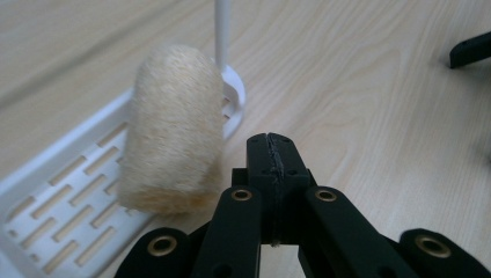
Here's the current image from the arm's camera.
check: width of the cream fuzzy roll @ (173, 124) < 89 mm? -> yep
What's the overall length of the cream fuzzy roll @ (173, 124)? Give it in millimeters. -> I'd put the cream fuzzy roll @ (173, 124) at 89 mm.
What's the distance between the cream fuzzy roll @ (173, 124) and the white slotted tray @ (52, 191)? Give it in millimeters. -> Close to 85 mm.
